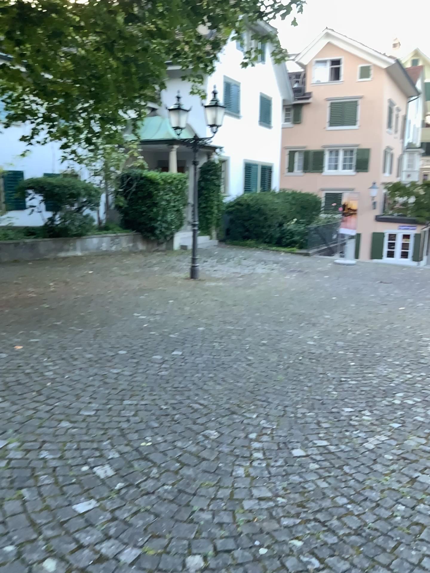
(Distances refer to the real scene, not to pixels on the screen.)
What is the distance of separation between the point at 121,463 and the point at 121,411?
0.69m

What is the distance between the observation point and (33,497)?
2244 millimetres

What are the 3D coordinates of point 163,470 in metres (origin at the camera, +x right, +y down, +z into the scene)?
(-0.27, 1.01, 2.55)

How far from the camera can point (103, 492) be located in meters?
2.31

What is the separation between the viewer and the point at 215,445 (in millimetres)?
2867

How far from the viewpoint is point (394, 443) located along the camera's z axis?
3006 millimetres

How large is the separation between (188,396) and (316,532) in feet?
5.63

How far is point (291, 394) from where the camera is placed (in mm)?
3836

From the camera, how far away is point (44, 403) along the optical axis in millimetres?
3334

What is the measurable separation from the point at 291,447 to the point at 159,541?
1.12m

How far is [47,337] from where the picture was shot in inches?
193

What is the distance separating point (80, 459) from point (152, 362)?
184cm

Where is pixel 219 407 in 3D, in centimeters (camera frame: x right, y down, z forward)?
(4, 92, 347)

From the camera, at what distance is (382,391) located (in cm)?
396

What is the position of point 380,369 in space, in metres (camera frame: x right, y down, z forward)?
(1.59, 0.85, 4.57)

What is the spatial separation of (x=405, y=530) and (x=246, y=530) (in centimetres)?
72

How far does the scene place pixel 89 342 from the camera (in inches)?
191
